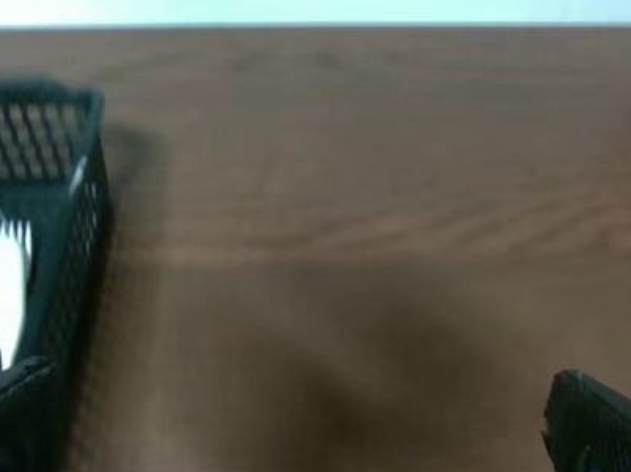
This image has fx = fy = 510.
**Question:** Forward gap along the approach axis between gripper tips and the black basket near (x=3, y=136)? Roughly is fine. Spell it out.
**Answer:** Eleven inches

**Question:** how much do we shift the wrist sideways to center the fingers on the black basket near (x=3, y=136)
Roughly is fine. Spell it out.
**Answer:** Eight inches left

